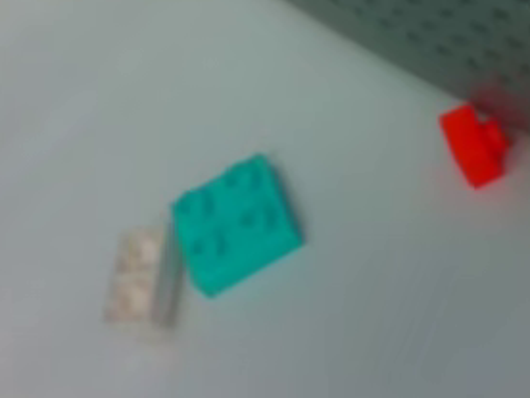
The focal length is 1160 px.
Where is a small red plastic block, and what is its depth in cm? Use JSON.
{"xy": [477, 141], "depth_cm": 30.4}
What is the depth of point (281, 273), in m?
0.32
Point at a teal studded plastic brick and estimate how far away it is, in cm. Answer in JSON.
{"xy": [233, 225], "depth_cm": 32.6}
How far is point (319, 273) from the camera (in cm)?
31.7
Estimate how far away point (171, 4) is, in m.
0.41
